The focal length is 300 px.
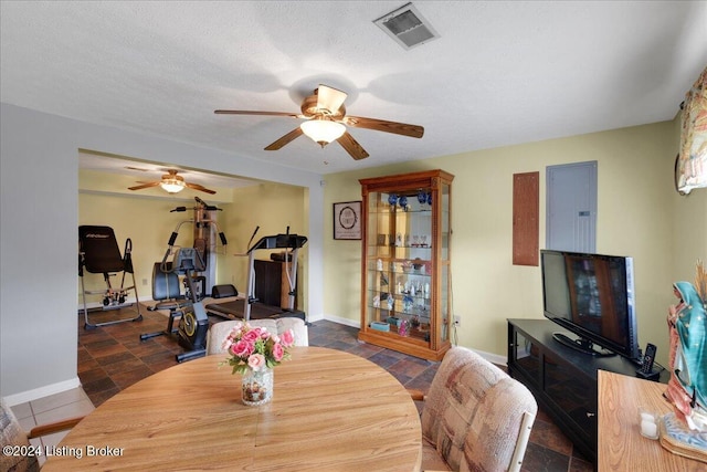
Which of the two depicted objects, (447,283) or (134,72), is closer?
(134,72)

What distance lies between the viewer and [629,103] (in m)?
2.16

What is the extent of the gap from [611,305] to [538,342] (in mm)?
570

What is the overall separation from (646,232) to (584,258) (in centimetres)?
88

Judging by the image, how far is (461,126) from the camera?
2674 mm

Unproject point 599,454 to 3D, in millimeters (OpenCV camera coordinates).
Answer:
(787, 701, 961)

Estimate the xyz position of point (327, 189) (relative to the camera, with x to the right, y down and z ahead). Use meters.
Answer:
(-0.42, -0.76, 4.88)

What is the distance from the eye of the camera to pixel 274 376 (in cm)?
147

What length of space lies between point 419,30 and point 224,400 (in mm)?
1884

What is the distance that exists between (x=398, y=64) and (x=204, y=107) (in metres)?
1.55

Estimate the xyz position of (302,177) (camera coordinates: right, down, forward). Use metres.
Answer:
(-0.78, -0.89, 4.56)

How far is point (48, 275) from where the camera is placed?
2.52m

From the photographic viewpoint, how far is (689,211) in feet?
6.70

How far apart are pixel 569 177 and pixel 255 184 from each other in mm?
5229

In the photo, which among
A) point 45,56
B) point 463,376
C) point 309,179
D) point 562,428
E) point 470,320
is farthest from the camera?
point 309,179

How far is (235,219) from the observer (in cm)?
680

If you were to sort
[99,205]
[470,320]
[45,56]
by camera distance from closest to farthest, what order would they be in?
[45,56] → [470,320] → [99,205]

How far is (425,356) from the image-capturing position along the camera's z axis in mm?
3342

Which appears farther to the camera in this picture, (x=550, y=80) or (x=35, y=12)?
(x=550, y=80)

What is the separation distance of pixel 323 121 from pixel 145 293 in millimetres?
6232

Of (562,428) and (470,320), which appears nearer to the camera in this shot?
(562,428)

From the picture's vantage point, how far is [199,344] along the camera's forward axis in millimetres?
3479

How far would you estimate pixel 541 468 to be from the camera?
183 centimetres
